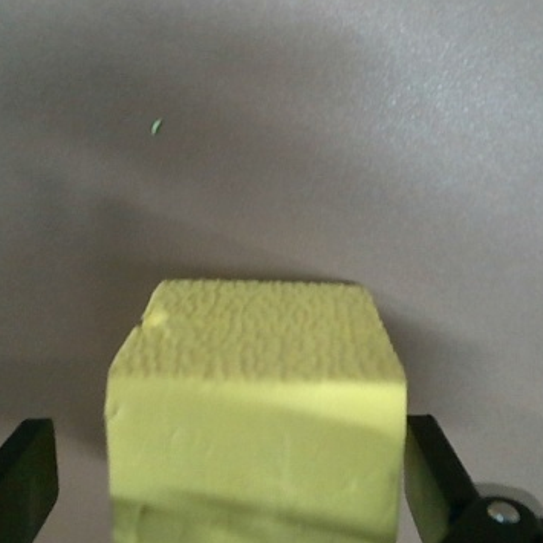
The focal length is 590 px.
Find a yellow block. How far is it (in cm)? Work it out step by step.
Pixel: (257, 393)
Edge pixels: (107, 426), (404, 426)
Size in pixels = 404 - 107 = 297 px
Actual size ≈ 5.6 cm
Depth = focal length × actual size / size in pixels = 590 × 5.6 / 297 = 11.1 cm
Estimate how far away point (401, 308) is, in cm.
16.6
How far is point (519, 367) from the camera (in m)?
0.169
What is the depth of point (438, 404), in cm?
17.2
